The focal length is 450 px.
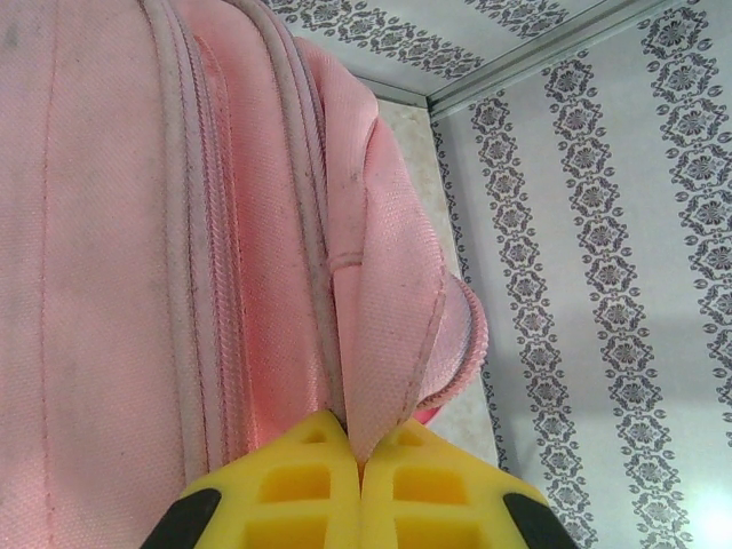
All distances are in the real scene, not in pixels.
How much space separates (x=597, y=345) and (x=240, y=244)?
0.709 meters

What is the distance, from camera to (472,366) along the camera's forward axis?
0.092 m

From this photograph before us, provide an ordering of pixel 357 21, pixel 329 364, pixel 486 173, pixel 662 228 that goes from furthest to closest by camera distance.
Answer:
pixel 486 173 > pixel 662 228 > pixel 357 21 > pixel 329 364

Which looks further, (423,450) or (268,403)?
(268,403)

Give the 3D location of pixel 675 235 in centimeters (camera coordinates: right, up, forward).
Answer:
(43.1, 5.9, 60.6)

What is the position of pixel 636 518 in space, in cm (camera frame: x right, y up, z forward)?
(42.5, -36.8, 68.0)

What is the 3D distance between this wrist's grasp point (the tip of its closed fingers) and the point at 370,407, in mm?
18

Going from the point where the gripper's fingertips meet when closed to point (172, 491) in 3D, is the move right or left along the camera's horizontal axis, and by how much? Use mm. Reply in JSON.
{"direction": "left", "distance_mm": 42}

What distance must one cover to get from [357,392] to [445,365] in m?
0.018

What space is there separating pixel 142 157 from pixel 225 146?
0.022 metres

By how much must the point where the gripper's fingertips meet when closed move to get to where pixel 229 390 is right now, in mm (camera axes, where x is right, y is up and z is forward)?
(-31, 8, 11)

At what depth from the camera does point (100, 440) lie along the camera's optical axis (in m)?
0.107

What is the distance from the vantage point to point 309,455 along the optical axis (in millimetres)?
74

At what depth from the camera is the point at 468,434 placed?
2.302ft

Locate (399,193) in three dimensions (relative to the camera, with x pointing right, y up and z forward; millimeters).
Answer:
(9, 18, 97)

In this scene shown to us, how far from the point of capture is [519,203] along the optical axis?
75.0 cm

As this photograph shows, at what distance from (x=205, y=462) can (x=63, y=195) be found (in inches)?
3.37

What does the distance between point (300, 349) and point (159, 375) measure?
3.4 cm

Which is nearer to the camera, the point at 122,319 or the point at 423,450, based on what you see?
the point at 423,450

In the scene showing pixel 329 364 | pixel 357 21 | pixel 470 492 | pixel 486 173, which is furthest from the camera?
pixel 486 173

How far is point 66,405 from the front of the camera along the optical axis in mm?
112

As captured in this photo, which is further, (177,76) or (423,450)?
(177,76)

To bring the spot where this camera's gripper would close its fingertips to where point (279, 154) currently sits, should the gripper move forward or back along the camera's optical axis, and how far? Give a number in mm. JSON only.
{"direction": "forward", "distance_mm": 20}

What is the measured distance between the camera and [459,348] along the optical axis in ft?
0.292

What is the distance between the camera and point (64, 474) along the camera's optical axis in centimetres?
10.8

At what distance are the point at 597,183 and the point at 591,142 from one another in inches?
2.43

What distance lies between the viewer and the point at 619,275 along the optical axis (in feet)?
2.160
